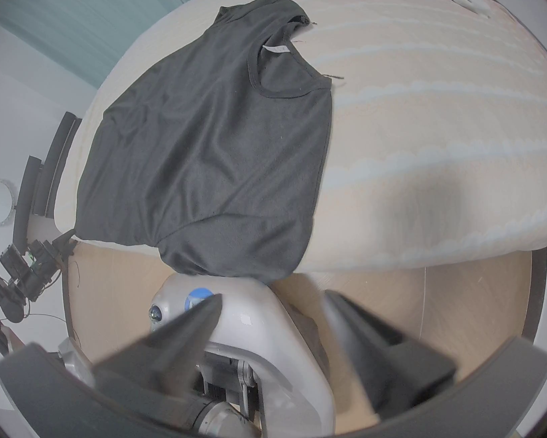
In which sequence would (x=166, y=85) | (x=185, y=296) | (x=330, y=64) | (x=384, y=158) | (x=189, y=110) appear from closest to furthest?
(x=384, y=158) < (x=330, y=64) < (x=189, y=110) < (x=166, y=85) < (x=185, y=296)

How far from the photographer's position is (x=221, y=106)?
0.171 meters

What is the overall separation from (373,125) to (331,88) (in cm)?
5.8

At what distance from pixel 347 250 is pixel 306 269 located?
0.043m

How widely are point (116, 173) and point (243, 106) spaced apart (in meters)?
0.253

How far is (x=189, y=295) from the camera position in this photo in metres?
0.349

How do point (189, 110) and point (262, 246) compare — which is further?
point (189, 110)

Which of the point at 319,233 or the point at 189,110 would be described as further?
the point at 189,110

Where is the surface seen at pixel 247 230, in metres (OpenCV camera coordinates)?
(-0.022, 0.010, 0.148)

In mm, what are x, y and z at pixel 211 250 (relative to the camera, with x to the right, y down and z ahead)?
(-59, 31, 162)

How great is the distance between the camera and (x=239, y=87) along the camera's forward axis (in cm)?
16.8

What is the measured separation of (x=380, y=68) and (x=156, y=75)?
0.417m

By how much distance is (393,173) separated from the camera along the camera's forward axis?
0.114 meters

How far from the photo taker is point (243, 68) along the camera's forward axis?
6.81 inches

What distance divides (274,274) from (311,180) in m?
0.089

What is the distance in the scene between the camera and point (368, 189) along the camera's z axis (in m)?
0.120

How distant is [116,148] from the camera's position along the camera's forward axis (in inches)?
9.59

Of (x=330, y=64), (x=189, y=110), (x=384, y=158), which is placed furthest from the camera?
(x=189, y=110)

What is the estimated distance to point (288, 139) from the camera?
0.467 feet

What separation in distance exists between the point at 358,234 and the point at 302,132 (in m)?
0.097

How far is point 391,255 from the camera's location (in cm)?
11.8

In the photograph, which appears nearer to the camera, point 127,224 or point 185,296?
point 127,224

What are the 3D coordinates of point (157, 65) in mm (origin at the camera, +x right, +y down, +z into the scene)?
(-281, -363, 271)
